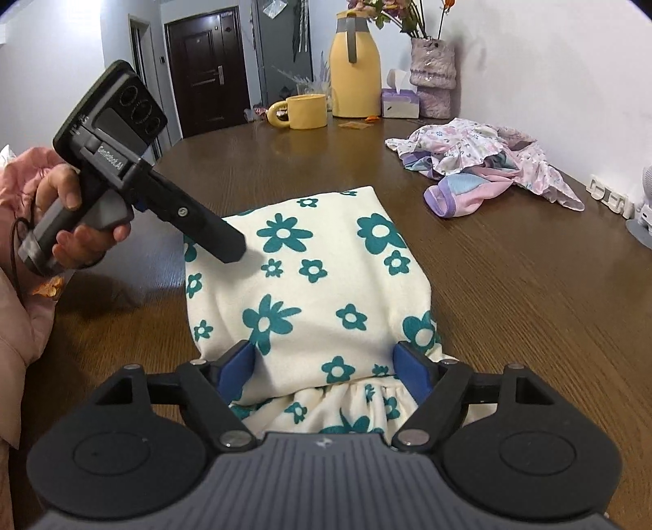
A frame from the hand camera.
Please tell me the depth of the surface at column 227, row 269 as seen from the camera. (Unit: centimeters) It's 15.3cm away.
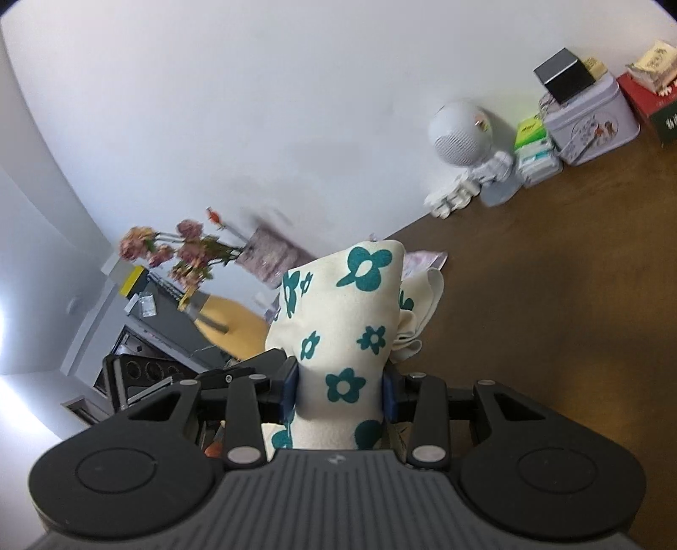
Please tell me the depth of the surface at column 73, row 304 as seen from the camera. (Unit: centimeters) It's 298.9cm away.
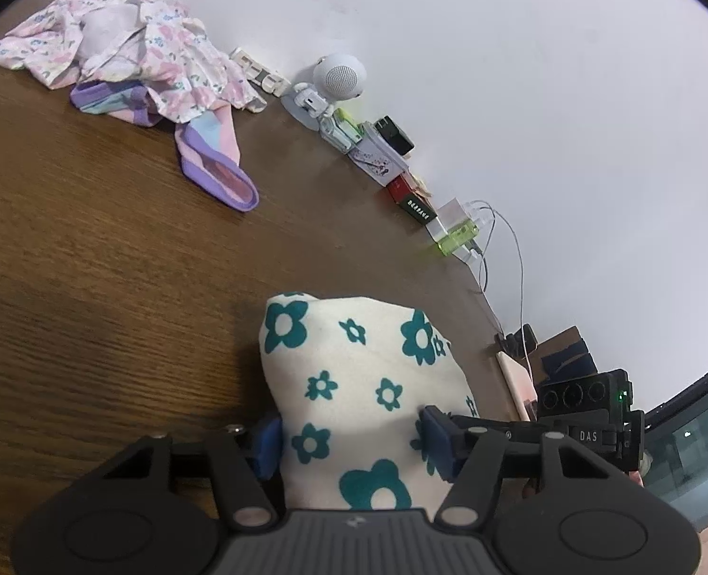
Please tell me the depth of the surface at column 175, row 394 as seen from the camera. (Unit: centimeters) It's 13.2cm away.
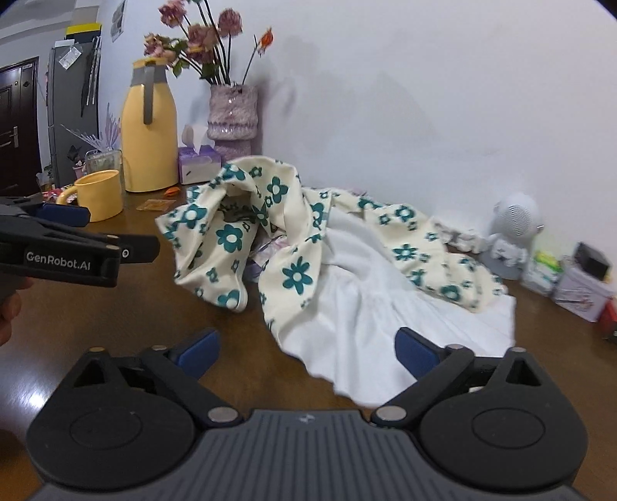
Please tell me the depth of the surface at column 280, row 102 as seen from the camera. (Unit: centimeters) It's 65.2cm away.
